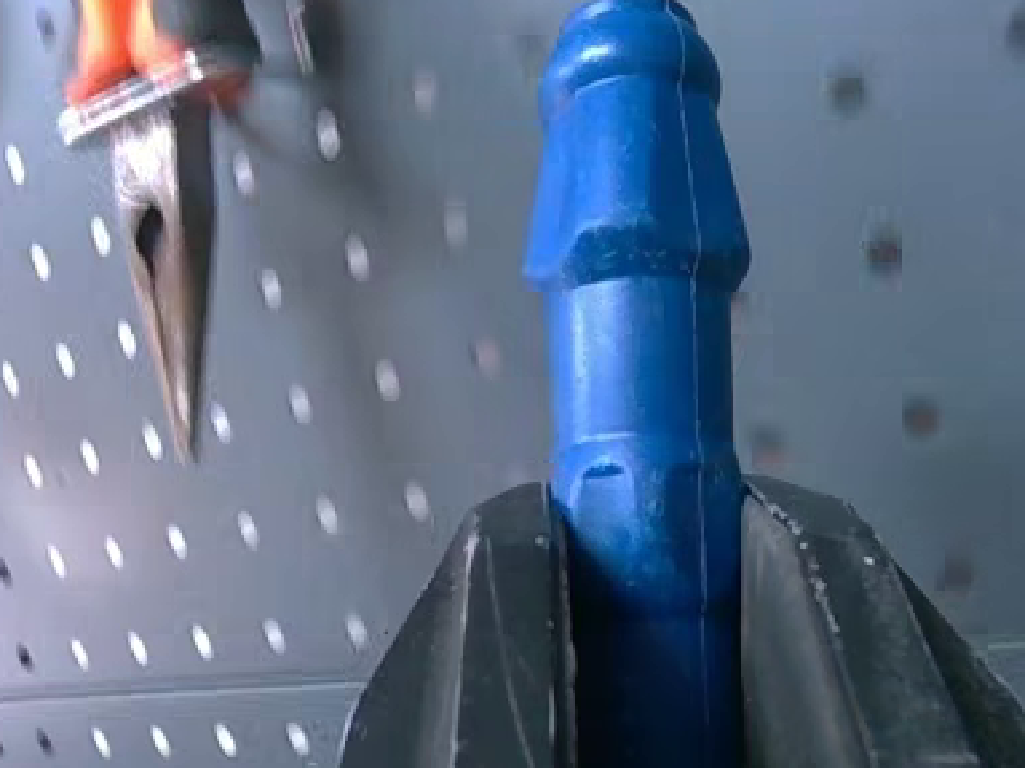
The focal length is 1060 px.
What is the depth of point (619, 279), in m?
0.096
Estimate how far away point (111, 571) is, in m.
0.263
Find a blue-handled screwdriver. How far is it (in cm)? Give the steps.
Position in the image: (638, 450)
Edge pixels: (552, 450), (734, 448)
Size in the image = sqrt((734 - 552)^2 + (450 - 448)^2) = 182 px
True size ≈ 1.6 cm
Depth = focal length * true size / size in the image = 1060 * 1.6 / 182 = 9.3 cm
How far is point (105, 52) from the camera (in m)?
0.201
